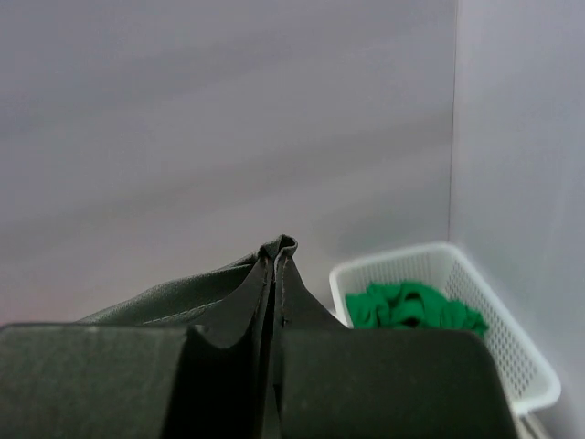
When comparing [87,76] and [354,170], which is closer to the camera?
[87,76]

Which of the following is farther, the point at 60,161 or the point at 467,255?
the point at 467,255

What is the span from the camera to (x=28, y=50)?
46.3cm

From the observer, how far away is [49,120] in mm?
512

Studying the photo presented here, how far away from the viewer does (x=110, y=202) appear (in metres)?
0.596

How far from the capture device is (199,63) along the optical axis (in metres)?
0.503

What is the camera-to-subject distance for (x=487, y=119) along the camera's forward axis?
51.5 centimetres

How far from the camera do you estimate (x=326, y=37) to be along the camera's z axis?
0.509 metres

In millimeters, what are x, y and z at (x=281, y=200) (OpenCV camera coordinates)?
(-19, -44, 645)

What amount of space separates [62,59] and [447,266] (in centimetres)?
73.9

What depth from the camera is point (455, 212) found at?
69.4 centimetres

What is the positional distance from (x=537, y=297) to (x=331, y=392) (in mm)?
597

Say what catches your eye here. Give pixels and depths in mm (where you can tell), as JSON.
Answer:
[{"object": "white basket", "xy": [402, 256], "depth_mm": 736}, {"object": "shirt", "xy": [183, 297]}]

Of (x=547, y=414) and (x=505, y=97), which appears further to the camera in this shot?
(x=547, y=414)

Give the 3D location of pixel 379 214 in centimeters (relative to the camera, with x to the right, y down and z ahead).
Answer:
(16.9, -2.0, 69.5)

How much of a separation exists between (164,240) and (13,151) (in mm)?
262

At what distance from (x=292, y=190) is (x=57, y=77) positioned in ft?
1.260

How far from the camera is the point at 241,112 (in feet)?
1.799
